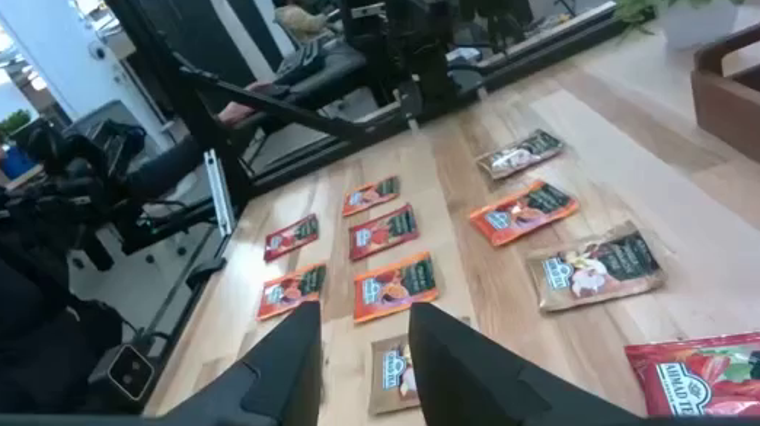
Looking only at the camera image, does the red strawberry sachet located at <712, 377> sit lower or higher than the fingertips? lower
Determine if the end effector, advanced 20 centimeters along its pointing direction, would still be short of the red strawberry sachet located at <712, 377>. no
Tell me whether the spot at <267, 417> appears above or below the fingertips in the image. below
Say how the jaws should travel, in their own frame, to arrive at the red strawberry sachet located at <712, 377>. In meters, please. 0.181 meters to the right / 0.090 meters down / 0.095 meters forward
